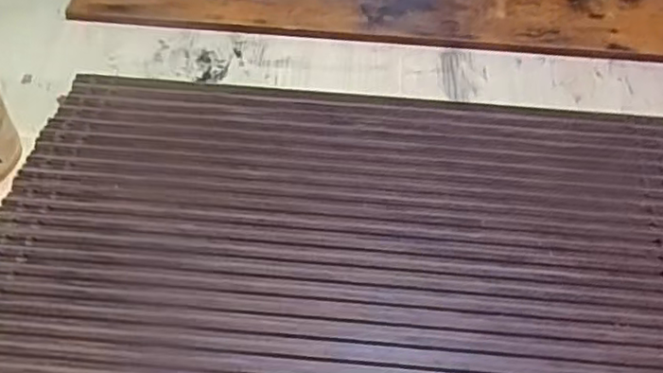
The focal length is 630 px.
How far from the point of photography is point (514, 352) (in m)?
0.44

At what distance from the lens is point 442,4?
2.475 ft

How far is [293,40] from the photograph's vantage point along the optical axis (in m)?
0.72

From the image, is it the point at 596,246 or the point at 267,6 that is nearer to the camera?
the point at 596,246

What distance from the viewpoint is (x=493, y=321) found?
451mm

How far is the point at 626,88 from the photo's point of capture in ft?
2.26

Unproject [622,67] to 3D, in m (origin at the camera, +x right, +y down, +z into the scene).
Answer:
(0.328, -0.134, 0.705)

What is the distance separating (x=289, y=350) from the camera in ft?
1.43

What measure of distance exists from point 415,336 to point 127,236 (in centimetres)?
23.4

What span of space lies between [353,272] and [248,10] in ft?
1.30

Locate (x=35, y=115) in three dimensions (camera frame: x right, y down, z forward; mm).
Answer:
(-296, -71, 635)

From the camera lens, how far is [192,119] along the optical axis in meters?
0.57

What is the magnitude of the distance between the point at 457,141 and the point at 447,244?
4.39 inches

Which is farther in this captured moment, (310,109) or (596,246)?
(310,109)

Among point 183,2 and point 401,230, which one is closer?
point 401,230

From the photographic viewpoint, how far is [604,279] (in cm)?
47.6

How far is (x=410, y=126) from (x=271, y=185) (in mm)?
141

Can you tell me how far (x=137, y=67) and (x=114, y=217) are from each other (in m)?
0.24

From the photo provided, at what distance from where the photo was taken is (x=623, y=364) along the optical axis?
17.14 inches

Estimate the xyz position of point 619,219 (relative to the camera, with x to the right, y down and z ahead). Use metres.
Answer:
(0.236, 0.027, 0.515)

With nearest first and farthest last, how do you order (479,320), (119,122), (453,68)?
(479,320)
(119,122)
(453,68)

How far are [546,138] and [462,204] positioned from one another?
0.370 ft

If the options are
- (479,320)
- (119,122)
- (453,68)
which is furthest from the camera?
(453,68)
